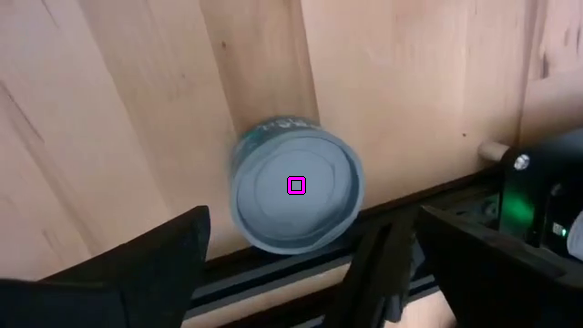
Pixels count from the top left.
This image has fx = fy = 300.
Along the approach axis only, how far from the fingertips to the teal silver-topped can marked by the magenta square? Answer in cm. 2.5 centimeters
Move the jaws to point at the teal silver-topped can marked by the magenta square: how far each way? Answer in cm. left by 0.8 centimeters and up by 0.1 centimeters
